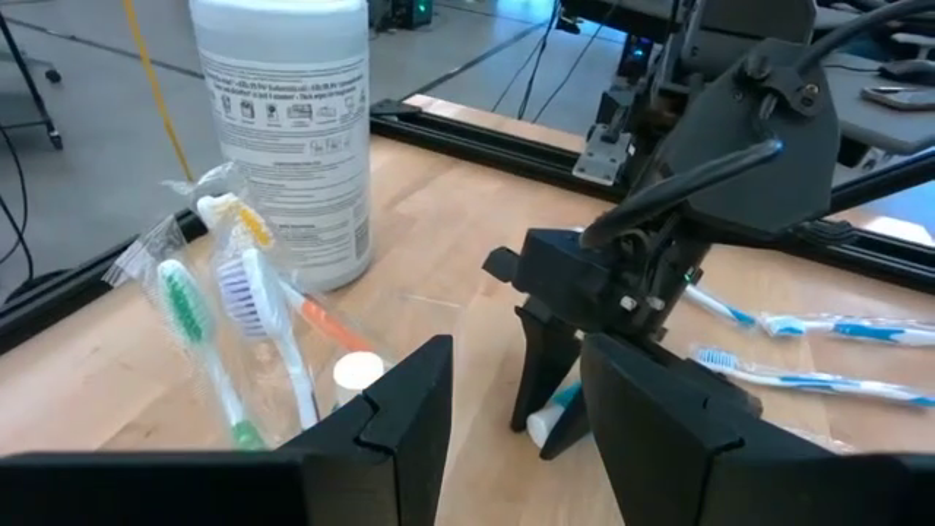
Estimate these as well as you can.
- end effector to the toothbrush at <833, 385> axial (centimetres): 21.3
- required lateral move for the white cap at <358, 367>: left
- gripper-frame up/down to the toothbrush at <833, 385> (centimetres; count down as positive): 15.3
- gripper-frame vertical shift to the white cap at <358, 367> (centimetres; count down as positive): 6.1
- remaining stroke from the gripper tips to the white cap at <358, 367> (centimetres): 9.0
